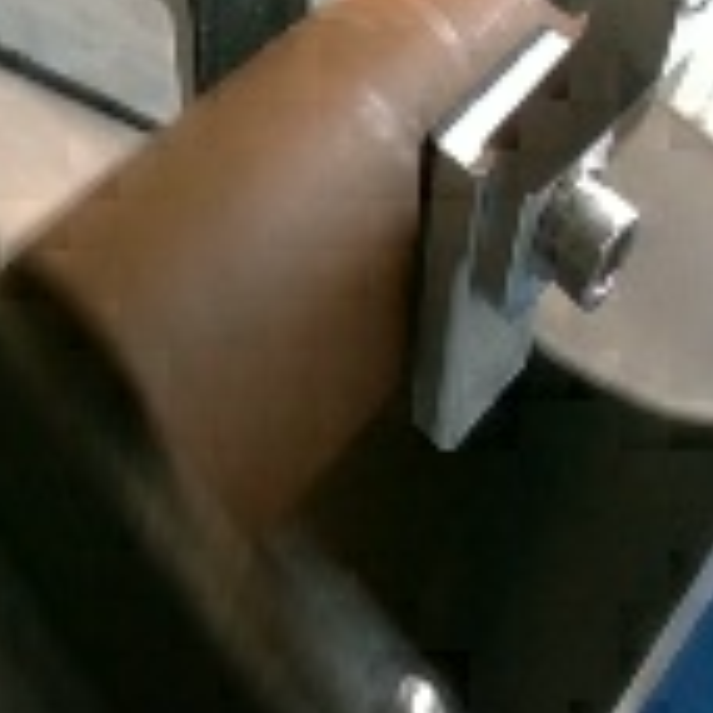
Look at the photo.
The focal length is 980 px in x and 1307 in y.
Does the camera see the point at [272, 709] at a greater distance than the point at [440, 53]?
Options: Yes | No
No
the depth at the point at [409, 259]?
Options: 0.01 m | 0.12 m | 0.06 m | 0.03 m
0.12 m
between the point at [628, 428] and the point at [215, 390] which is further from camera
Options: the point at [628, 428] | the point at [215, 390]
the point at [628, 428]
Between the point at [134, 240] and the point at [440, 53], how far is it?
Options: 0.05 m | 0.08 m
0.05 m
